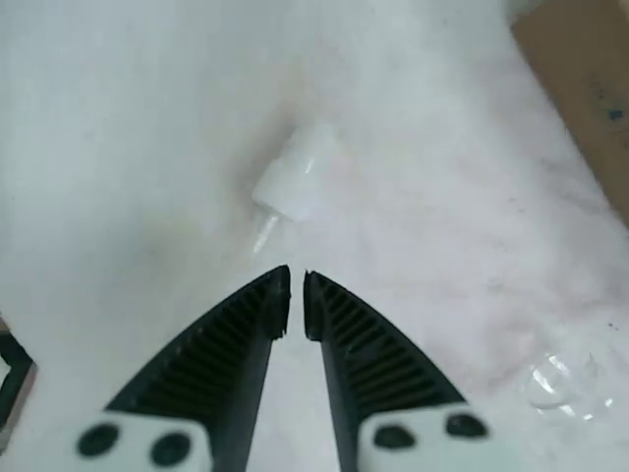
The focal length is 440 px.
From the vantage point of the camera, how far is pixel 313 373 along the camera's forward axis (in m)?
0.18

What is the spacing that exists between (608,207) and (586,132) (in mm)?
37

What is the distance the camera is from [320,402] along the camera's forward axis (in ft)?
0.61

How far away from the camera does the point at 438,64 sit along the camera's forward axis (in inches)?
7.61

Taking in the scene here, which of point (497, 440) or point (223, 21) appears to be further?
point (223, 21)

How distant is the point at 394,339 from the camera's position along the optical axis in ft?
0.35

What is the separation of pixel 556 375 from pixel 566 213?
0.225 feet

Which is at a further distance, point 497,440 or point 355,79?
point 355,79

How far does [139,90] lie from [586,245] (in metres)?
0.20

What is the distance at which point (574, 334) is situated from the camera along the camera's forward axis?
0.619 feet

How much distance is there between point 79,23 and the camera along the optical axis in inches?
7.36

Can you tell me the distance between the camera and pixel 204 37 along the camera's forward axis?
0.621 ft

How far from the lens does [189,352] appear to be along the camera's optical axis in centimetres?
9.9

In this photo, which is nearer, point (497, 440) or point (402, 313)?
point (497, 440)

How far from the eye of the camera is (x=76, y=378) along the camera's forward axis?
0.18 meters

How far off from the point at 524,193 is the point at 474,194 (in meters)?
0.02

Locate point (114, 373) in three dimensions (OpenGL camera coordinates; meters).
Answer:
(-0.086, -0.056, -0.182)

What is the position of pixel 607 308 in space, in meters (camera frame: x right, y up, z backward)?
(0.121, -0.031, -0.190)

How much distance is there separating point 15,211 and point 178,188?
0.07m

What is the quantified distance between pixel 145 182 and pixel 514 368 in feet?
0.57

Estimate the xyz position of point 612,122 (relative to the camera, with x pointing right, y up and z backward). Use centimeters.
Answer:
(10.7, 4.2, -16.4)
